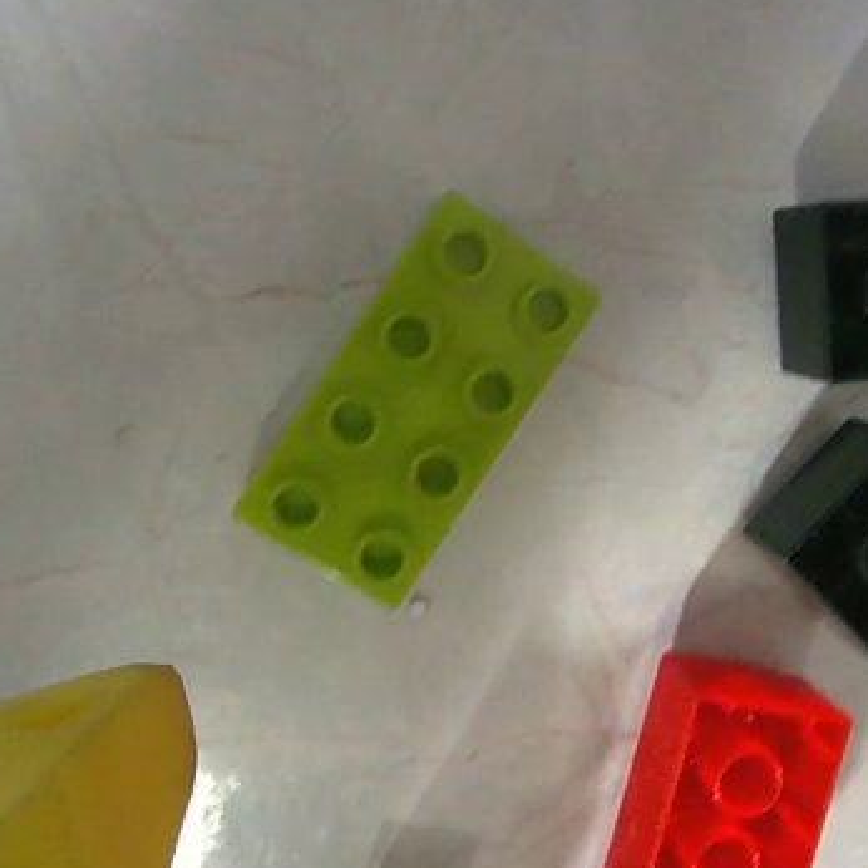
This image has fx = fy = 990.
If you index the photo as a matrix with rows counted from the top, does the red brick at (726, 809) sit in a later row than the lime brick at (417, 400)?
Yes
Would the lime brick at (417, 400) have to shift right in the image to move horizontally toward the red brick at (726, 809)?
Yes
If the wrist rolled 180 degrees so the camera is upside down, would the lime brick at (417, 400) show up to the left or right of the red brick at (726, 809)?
Right
